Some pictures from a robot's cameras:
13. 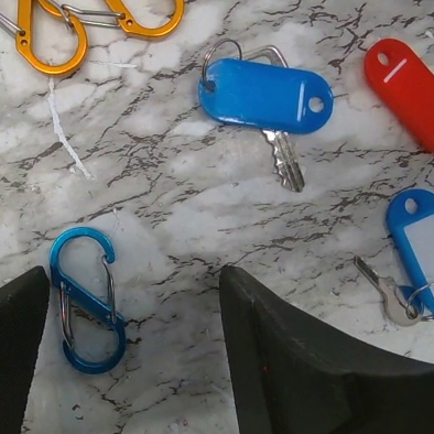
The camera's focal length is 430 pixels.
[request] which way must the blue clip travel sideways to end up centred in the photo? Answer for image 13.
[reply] right
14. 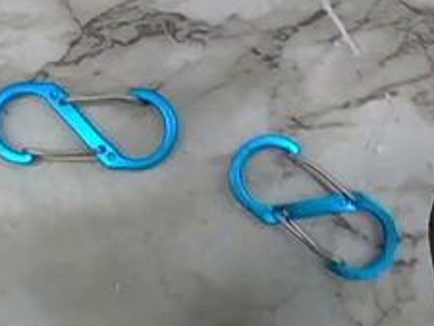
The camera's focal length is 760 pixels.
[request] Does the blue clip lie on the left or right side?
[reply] right
